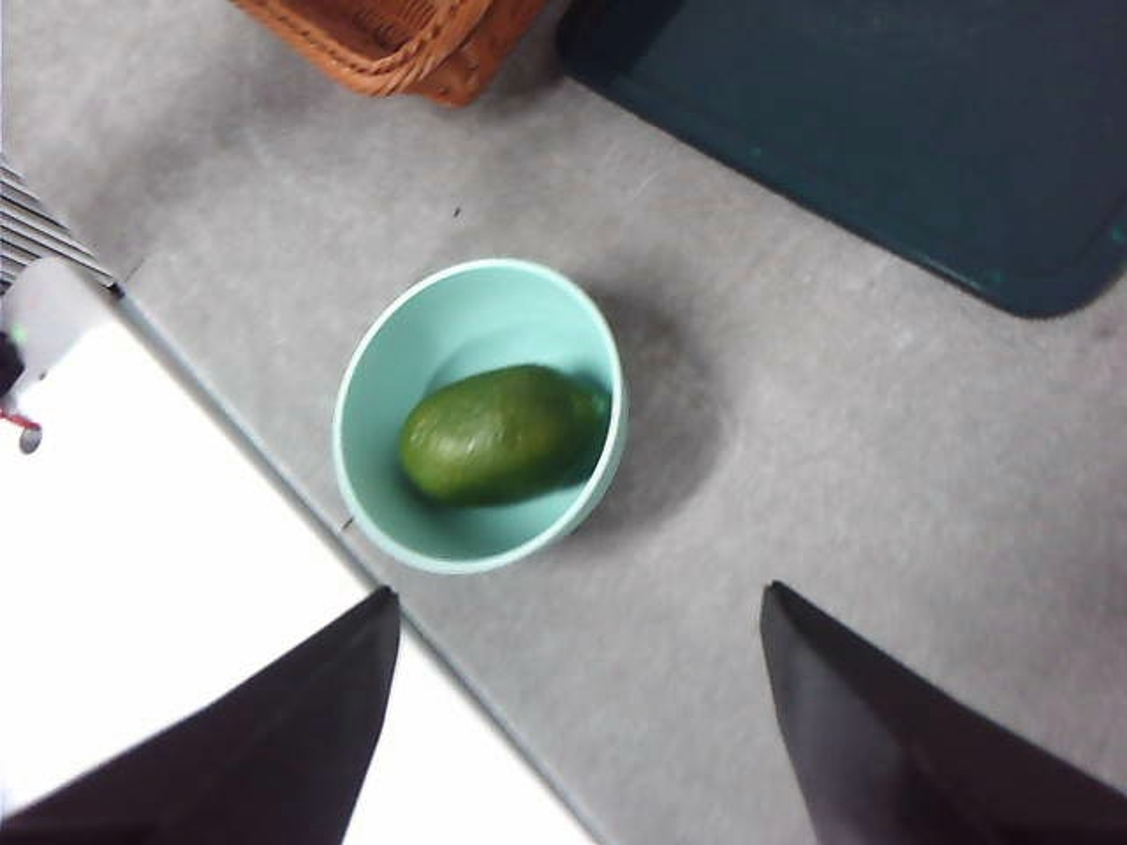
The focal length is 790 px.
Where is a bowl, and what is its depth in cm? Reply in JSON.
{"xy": [495, 312], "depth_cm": 33.2}
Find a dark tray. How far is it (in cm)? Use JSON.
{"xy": [953, 131], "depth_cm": 31.0}
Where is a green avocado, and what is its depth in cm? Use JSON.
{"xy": [515, 432], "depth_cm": 29.4}
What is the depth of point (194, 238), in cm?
45.0
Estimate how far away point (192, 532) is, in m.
0.396
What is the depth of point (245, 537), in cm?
38.4
